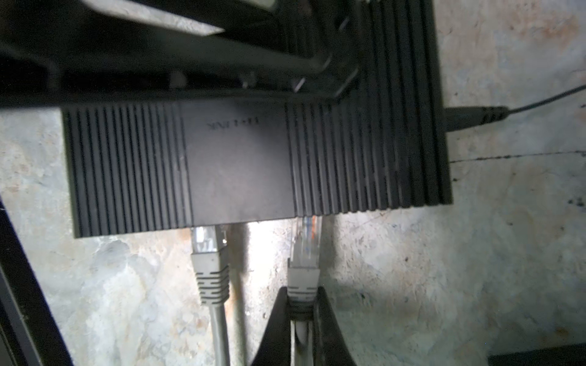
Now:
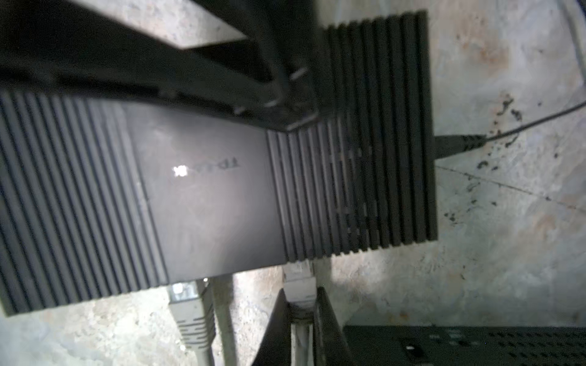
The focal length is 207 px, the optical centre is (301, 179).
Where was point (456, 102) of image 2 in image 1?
[534, 85]
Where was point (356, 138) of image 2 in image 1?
moved
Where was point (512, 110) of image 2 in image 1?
out of view
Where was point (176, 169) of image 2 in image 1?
moved
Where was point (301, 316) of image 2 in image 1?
on the gripper
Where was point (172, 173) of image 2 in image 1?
moved
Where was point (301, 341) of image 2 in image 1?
on the gripper
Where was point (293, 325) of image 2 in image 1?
on the gripper
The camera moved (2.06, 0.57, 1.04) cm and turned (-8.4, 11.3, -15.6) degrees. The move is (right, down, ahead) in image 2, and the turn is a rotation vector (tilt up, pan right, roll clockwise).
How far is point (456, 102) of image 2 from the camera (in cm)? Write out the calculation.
Match in image 1: (534, 85)
Lens distortion: small
With the camera's turn undone = (534, 85) rotated by (8.4, -11.3, 15.6) degrees = (483, 122)
Parallax in x = 483 - 456 = 27 px
Pixels from centre = 483 - 301 = 182 px
Depth = (focal length * move right - pixels from centre * move ahead) / parallax = (207 * 2.06 - 182 * 1.04) / 27 = (426.42 - 189.28) / 27 = 237.14 / 27 = 8.8 cm
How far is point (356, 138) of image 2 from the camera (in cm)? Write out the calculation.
Match in image 1: it moved, so can't triangulate
Depth by eye: about 6.0 cm
